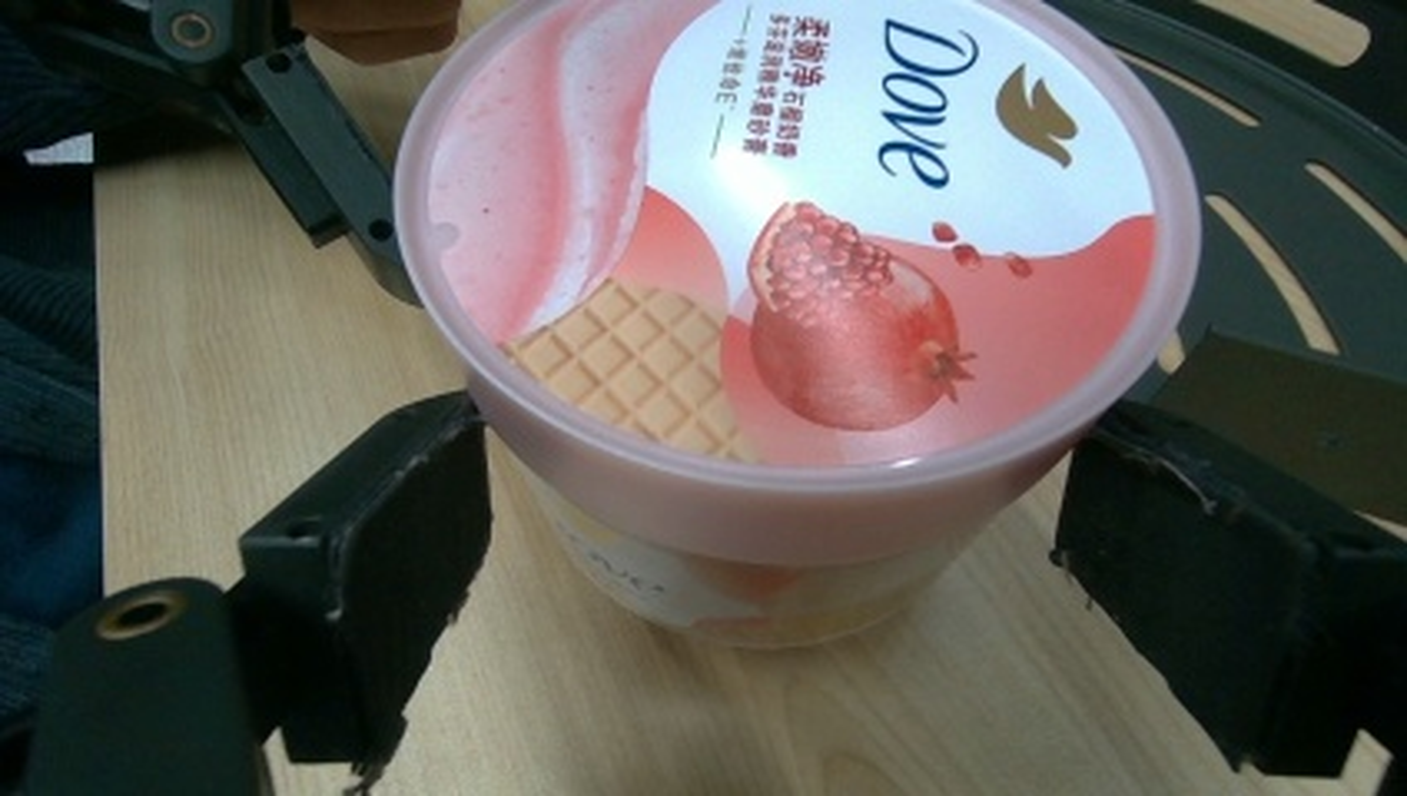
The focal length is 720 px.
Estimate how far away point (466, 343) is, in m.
0.07
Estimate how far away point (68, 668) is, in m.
0.05
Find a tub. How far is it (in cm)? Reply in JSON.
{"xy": [798, 283], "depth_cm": 7.1}
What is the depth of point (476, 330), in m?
0.07
